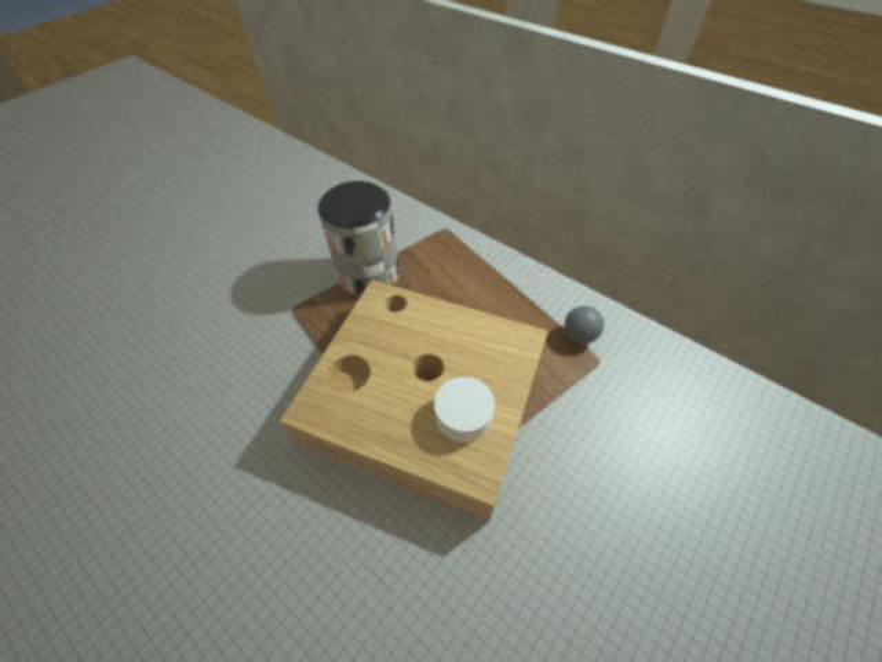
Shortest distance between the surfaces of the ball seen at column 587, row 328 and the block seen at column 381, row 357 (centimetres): 3 cm
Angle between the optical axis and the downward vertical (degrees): 36°
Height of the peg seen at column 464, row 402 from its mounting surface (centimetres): 2 cm
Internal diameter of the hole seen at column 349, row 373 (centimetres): 4 cm
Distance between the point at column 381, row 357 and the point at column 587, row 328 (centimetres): 21 cm
